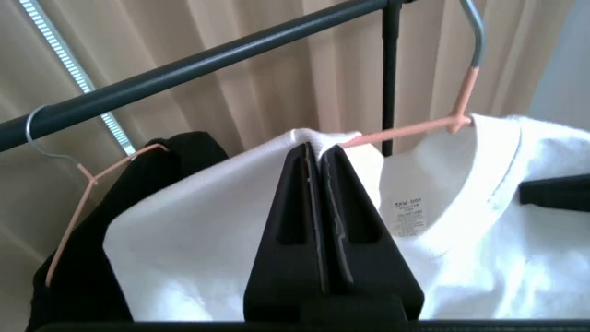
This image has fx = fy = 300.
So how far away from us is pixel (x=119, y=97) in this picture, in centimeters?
Around 25.8 cm
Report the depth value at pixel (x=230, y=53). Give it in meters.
Around 0.286 m
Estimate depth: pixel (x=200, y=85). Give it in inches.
Around 20.9 in
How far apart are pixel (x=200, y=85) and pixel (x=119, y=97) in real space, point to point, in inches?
Around 11.3 in
